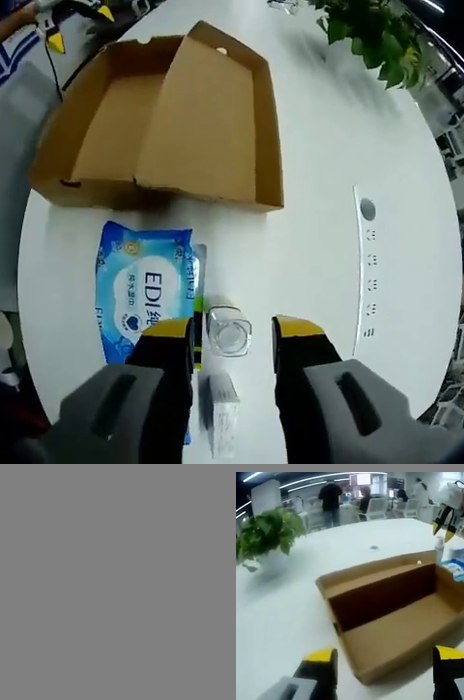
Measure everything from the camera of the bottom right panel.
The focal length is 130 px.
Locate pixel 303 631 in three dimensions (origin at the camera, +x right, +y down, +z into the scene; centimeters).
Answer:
(-12.1, 10.9, 30.9)

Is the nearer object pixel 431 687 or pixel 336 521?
pixel 431 687

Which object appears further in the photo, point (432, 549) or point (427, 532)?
point (427, 532)

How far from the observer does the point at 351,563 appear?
0.521 meters

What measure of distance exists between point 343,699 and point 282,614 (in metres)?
0.287

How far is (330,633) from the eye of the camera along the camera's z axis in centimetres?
29.5

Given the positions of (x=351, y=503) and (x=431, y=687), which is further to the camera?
(x=351, y=503)

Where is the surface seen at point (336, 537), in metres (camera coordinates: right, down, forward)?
(-0.098, -0.310, 0.827)

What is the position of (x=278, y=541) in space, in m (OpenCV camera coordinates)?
(-0.277, -0.160, 0.431)

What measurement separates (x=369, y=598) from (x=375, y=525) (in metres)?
0.868

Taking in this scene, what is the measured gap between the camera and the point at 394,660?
0.154m

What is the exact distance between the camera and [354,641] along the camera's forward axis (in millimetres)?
266

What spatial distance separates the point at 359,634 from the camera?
27.7 cm

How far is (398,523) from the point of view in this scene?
98.7 cm

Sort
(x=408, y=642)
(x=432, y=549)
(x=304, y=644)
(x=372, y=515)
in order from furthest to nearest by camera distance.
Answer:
1. (x=372, y=515)
2. (x=432, y=549)
3. (x=304, y=644)
4. (x=408, y=642)

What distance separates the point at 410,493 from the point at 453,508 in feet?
12.673

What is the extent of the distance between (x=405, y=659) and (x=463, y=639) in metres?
0.163

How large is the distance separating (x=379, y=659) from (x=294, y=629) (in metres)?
0.223

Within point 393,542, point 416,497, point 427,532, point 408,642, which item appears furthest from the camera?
point 416,497

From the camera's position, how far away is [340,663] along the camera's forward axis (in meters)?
0.236

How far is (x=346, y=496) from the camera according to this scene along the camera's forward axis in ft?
9.952

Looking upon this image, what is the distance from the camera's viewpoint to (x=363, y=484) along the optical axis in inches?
106.19

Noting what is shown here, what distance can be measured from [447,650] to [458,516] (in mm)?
399
